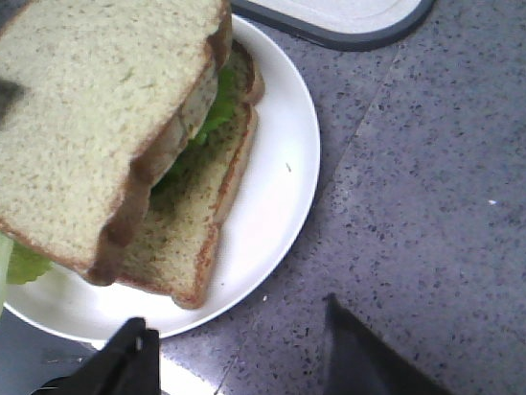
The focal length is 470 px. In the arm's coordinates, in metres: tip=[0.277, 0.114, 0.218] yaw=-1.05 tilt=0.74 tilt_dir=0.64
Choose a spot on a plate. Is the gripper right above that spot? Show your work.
Plate: at (71, 309)
Spot straight below the gripper: (266, 375)
Offset right in the image ≈ -0.093 m
Offset up in the image ≈ 0.033 m
Image right, in the arm's axes = (cos(yaw), sin(yaw)) = (cos(-1.05), sin(-1.05)) = (0.498, -0.867)
Image up, in the arm's axes = (-sin(yaw), cos(yaw)) = (0.867, 0.498)
Move = offset right * image right + offset up * image up = -0.093 * (0.498, -0.867) + 0.033 * (0.867, 0.498) = (-0.018, 0.097) m
New position = tip + move = (0.277, 0.114) + (-0.018, 0.097) = (0.259, 0.211) m
Length of the move = sqrt((-0.018)^2 + 0.097^2) = 0.099 m
Lined up (within 0.02 m)? 0.099 >= 0.02, so no
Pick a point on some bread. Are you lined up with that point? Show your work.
Bread: at (99, 88)
Spot straight below the gripper: (266, 375)
Offset right in the image ≈ -0.058 m
Offset up in the image ≈ 0.107 m
Image right, in the arm's axes = (cos(yaw), sin(yaw)) = (cos(-1.05), sin(-1.05)) = (0.498, -0.867)
Image up, in the arm's axes = (-sin(yaw), cos(yaw)) = (0.867, 0.498)
Move = offset right * image right + offset up * image up = -0.058 * (0.498, -0.867) + 0.107 * (0.867, 0.498) = (0.064, 0.104) m
New position = tip + move = (0.277, 0.114) + (0.064, 0.104) = (0.341, 0.218) m
Length of the move = sqrt(0.064^2 + 0.104^2) = 0.122 m
Lined up (within 0.02 m)? 0.122 >= 0.02, so no
